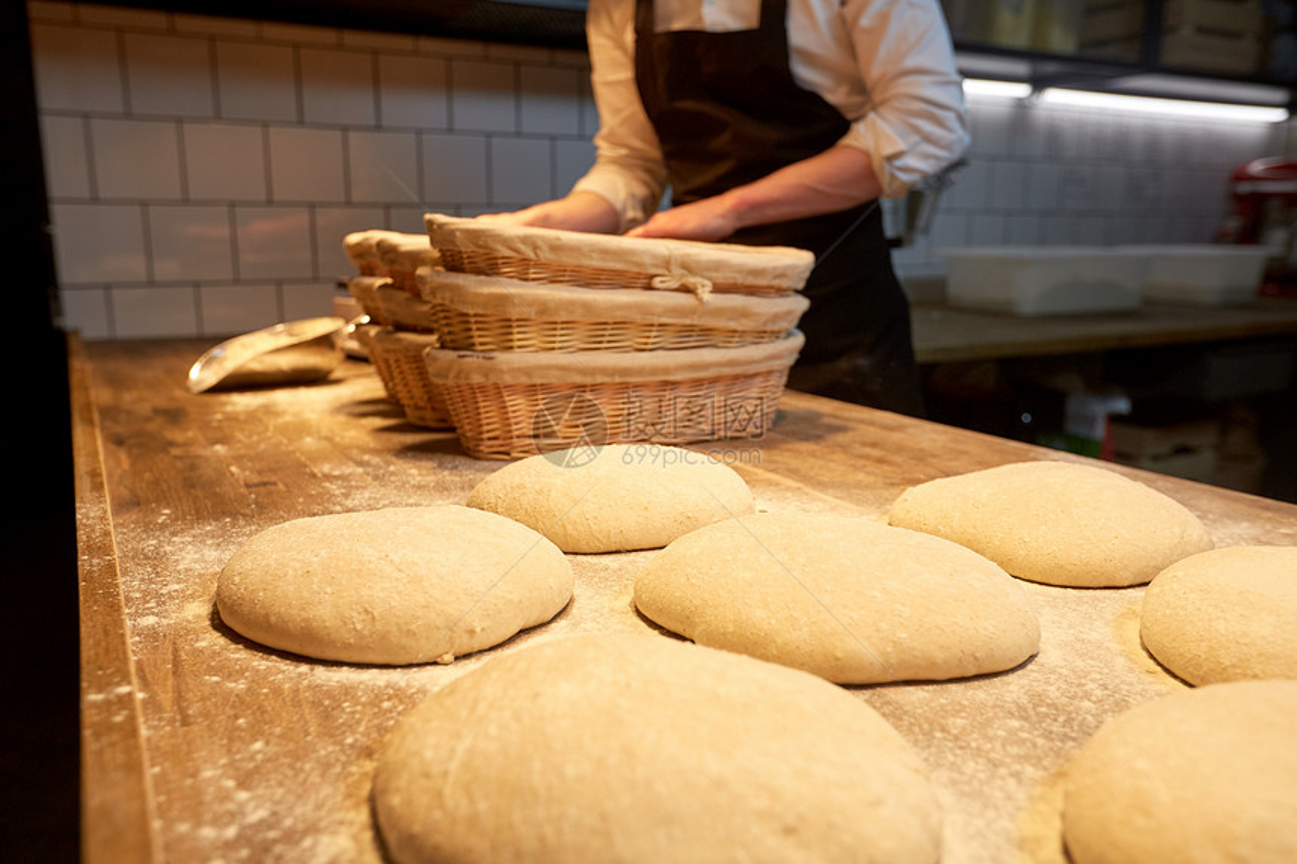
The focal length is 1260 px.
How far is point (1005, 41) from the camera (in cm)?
226.4
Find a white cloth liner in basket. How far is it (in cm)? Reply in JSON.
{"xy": [605, 302], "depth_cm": 104.7}
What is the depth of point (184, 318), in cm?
192.2
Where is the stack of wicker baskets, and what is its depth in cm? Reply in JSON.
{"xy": [605, 335], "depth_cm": 106.9}
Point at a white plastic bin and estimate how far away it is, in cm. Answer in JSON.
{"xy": [1044, 279], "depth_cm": 216.7}
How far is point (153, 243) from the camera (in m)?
1.875
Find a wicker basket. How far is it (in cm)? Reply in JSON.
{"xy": [594, 317], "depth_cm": 104.8}
